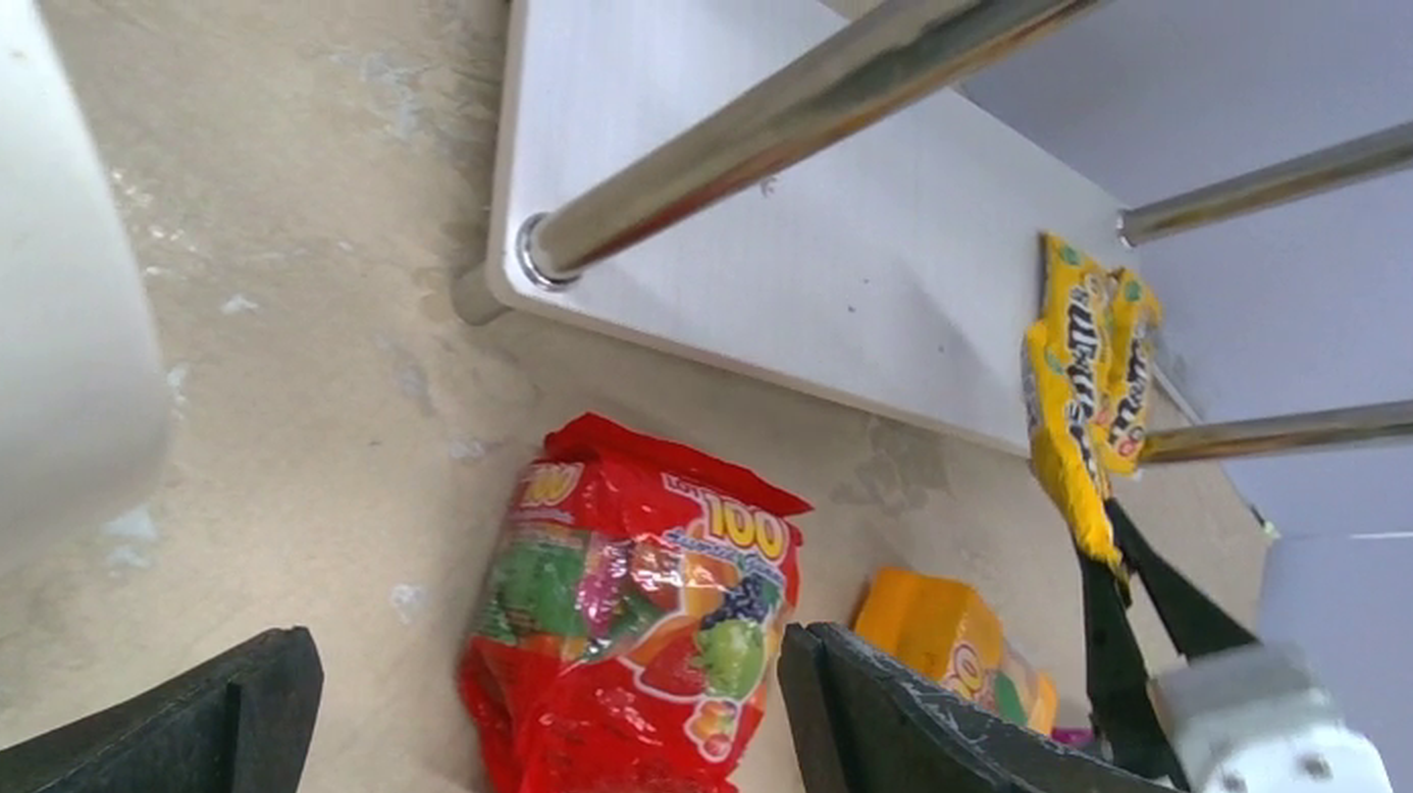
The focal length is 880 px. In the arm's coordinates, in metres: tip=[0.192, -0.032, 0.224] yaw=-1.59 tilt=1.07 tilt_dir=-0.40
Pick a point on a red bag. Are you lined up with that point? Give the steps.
Red bag: at (639, 606)
Going straight down, the gripper lands at: (249, 621)
Offset right in the image ≈ 0.125 m
Offset up in the image ≈ 0.005 m
Image right, in the arm's axes = (cos(yaw), sin(yaw)) = (cos(-1.59), sin(-1.59)) = (-0.019, -1.000)
Image up, in the arm's axes = (-sin(yaw), cos(yaw)) = (1.000, -0.019)
Move = offset right × image right + offset up × image up = 0.125 × (-0.019, -1.000) + 0.005 × (1.000, -0.019) = (0.003, -0.125) m
New position = tip + move = (0.192, -0.032) + (0.003, -0.125) = (0.195, -0.157) m
Length of the move = √(0.003² + (-0.125)²) = 0.125 m
Lined up (within 0.02 m)? 0.125 ≥ 0.02, so no
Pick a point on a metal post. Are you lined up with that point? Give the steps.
Metal post: at (751, 127)
Going straight down, the gripper lands at: (249, 621)
Offset right in the image ≈ 0.078 m
Offset up in the image ≈ 0.133 m
Image right, in the arm's axes = (cos(yaw), sin(yaw)) = (cos(-1.59), sin(-1.59)) = (-0.019, -1.000)
Image up, in the arm's axes = (-sin(yaw), cos(yaw)) = (1.000, -0.019)
Move = offset right × image right + offset up × image up = 0.078 × (-0.019, -1.000) + 0.133 × (1.000, -0.019) = (0.132, -0.081) m
New position = tip + move = (0.192, -0.032) + (0.132, -0.081) = (0.324, -0.113) m
Length of the move = √(0.132² + (-0.081)²) = 0.155 m
Lined up (within 0.02 m)? 0.155 ≥ 0.02, so no
